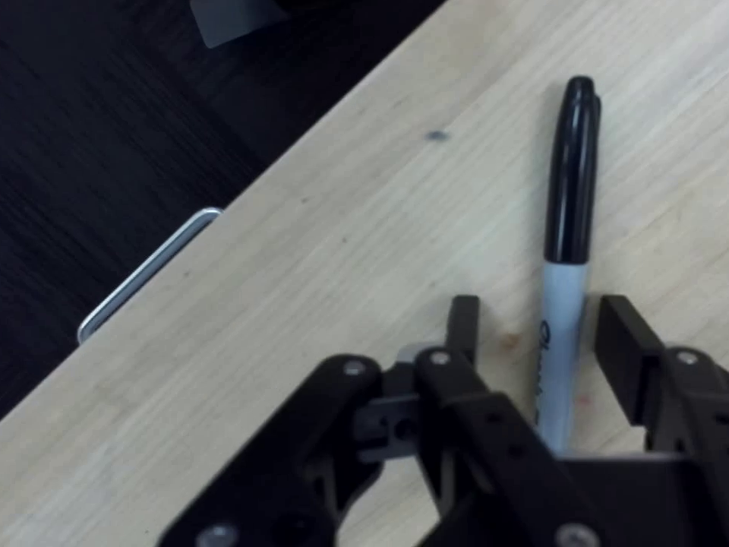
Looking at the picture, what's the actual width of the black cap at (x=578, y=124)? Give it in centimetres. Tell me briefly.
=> About 1.2 cm, judging by the image.
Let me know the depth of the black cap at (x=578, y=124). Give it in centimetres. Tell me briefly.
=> Close to 15.0 cm.
